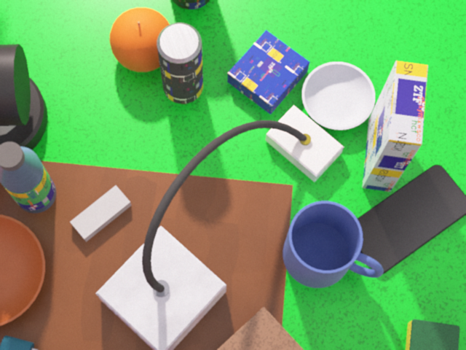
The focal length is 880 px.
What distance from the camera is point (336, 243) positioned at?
43.02 inches

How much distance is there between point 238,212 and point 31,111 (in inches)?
11.43

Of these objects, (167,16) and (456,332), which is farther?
(167,16)

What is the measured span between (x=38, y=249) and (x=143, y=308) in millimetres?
153

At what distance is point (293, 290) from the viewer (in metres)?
1.079

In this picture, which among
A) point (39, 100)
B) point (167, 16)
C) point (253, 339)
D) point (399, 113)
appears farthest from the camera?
point (167, 16)

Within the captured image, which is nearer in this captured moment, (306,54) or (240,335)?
(240,335)

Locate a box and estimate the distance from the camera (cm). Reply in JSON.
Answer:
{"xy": [395, 126], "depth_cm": 95.2}

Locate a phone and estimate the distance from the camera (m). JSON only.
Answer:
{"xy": [411, 216], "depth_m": 1.101}

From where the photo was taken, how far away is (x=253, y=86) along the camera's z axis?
1127 mm

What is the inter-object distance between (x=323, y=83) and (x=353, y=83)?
0.039 meters

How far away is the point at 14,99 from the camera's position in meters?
0.994

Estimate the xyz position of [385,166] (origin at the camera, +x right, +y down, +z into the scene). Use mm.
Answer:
(179, -10, 1030)

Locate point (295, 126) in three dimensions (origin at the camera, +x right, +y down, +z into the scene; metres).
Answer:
(0.079, -0.062, 1.115)

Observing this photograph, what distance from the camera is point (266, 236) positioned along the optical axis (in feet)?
3.602

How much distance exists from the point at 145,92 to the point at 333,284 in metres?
0.348

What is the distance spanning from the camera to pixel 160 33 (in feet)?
3.396

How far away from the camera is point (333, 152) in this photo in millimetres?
1105

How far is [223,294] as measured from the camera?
107.2 cm
